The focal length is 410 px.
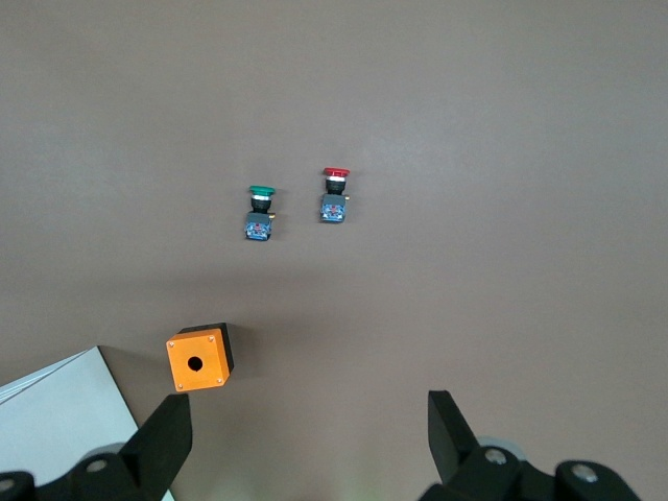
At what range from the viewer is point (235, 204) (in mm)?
615

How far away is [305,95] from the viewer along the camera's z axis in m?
0.594

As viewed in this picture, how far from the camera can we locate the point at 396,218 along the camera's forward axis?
0.617 metres

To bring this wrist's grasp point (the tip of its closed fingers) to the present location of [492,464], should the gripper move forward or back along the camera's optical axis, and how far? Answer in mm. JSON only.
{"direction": "back", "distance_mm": 63}

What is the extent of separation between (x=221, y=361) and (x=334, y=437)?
232 mm

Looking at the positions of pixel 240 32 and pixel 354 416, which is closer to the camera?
pixel 240 32

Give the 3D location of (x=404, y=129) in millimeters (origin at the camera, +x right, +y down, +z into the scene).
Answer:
(101, -182, 600)

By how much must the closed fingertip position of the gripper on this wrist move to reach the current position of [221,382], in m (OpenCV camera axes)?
(-0.156, 0.130, 0.421)

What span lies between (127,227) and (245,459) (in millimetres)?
423

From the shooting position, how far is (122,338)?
2.099ft

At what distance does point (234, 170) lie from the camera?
60.8 cm

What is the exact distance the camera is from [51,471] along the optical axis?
468mm

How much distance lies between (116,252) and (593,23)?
0.788 meters

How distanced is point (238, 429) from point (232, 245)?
30.3 centimetres

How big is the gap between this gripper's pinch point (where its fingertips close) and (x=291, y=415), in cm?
53.9

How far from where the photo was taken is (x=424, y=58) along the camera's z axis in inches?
23.10

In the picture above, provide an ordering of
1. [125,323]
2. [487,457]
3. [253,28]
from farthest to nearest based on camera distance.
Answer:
[125,323], [253,28], [487,457]

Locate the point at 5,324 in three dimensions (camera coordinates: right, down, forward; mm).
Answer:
(-525, 114, 635)

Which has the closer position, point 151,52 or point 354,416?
point 151,52

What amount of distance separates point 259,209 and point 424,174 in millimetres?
252

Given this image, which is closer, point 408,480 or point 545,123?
point 545,123

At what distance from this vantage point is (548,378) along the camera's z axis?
649 millimetres

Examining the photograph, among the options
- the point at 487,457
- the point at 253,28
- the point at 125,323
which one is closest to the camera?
the point at 487,457

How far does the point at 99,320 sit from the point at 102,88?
1.169 ft

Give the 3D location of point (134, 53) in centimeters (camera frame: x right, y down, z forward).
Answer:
(-29.7, -29.1, 58.7)

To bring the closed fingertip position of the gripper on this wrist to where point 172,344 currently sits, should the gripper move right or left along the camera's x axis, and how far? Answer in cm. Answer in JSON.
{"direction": "left", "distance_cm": 22.4}

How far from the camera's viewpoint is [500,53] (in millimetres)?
585
